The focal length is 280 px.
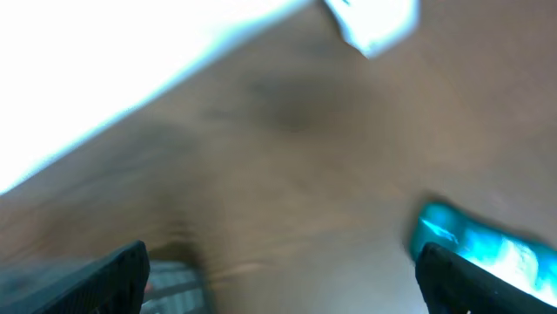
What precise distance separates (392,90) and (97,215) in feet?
1.778

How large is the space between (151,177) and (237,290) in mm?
244

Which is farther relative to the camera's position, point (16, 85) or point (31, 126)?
point (31, 126)

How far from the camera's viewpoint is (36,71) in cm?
39.7

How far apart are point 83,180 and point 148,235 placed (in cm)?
20.0

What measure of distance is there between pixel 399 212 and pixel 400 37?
257mm

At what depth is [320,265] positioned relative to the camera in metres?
0.369

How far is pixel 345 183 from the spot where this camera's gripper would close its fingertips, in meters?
0.306

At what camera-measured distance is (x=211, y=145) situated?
0.471 m

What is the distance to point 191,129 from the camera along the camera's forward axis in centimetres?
49.3

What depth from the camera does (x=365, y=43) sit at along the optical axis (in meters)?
0.413

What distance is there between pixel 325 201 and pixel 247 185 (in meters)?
0.122

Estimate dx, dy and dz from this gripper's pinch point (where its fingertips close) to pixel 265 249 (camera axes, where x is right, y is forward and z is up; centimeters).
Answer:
(-2.1, 30.2, -9.5)

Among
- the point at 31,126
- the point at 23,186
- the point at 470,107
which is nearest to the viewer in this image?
the point at 470,107

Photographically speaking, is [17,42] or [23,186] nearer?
[17,42]

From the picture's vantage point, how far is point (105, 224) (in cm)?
49.6

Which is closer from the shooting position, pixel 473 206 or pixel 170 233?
pixel 473 206

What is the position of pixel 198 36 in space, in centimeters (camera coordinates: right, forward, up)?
(-12.6, 43.4, 18.7)

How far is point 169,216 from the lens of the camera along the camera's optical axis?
0.461 meters

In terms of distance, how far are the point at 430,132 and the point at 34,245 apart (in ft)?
2.351

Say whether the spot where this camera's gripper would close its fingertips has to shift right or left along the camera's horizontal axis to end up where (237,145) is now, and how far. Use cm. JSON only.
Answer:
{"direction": "left", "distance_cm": 6.9}

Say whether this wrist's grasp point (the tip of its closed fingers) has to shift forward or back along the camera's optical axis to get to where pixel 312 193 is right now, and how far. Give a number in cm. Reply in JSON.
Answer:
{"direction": "forward", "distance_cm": 30.3}

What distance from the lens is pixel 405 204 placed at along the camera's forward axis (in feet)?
1.172

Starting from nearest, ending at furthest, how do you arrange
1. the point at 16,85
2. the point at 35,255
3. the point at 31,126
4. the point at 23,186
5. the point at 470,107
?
the point at 470,107, the point at 16,85, the point at 31,126, the point at 35,255, the point at 23,186

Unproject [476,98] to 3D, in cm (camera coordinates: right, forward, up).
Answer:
(25.5, 36.4, 7.7)

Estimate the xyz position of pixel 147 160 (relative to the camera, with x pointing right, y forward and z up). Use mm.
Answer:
(-238, 506, -6)

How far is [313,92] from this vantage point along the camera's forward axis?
1.438 ft
